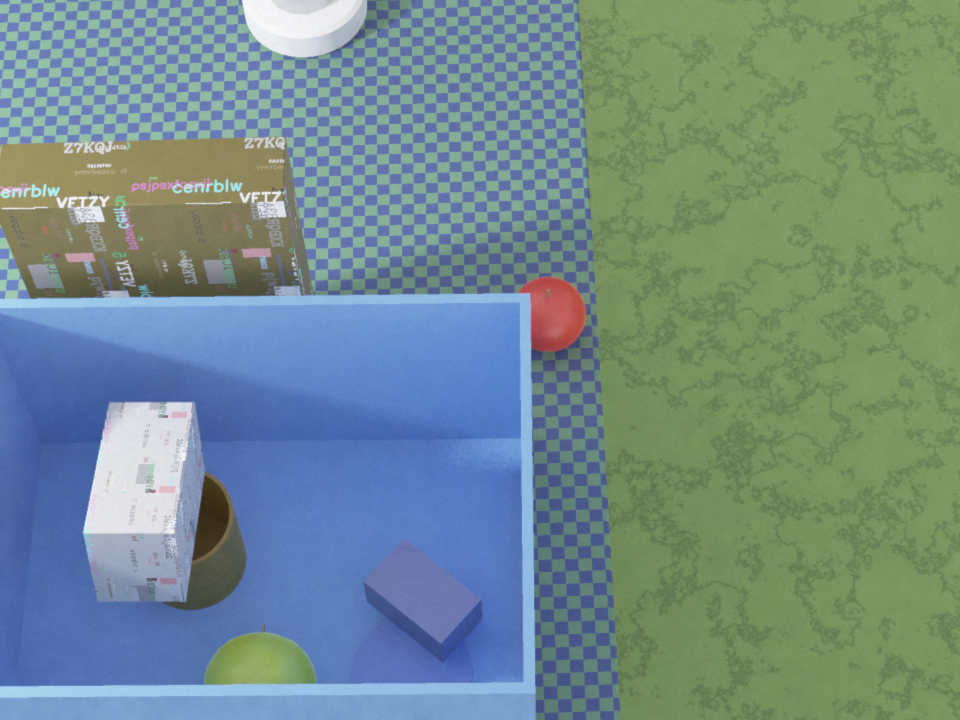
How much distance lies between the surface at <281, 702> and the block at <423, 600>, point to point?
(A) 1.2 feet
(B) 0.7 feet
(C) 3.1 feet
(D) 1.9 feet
(B) 0.7 feet

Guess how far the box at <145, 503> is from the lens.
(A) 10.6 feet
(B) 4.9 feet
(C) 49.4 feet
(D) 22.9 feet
(B) 4.9 feet

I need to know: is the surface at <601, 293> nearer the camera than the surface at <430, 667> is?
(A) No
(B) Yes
(A) No

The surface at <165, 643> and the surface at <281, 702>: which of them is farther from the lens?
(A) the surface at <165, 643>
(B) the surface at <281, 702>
(A) the surface at <165, 643>

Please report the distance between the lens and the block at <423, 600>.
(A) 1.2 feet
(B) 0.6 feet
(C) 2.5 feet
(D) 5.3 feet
(D) 5.3 feet

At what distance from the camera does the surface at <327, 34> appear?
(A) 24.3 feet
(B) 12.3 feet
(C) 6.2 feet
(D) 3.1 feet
(C) 6.2 feet

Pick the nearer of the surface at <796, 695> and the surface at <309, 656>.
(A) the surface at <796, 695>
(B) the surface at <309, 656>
(B) the surface at <309, 656>

